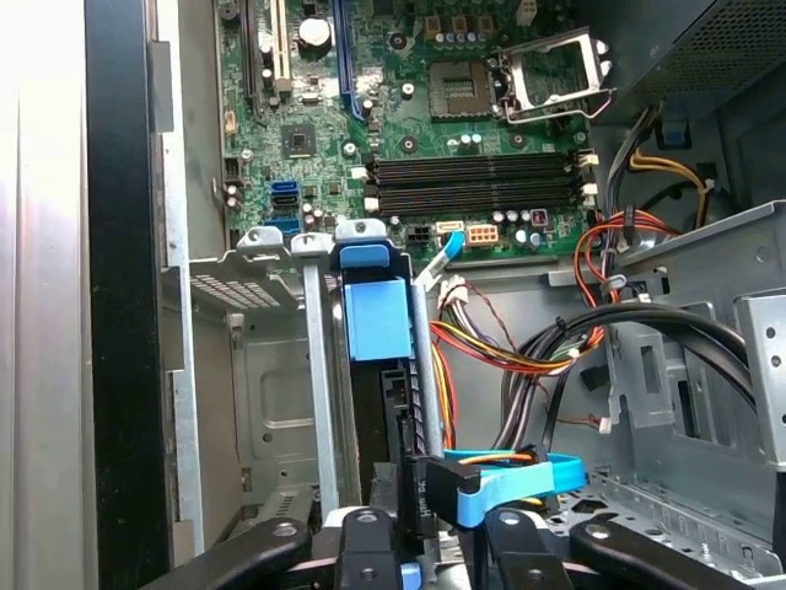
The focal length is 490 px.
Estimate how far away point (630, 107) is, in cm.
32.6
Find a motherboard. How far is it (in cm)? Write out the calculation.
Pixel: (361, 110)
Edges: (224, 131), (586, 131)
Size in pixels = 586 - 224 = 362 px
Physical size ≈ 24.4 cm
Depth = focal length × physical size / size in pixels = 490 × 24.4 / 362 = 33.0 cm
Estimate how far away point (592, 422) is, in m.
0.33
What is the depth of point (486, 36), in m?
0.34
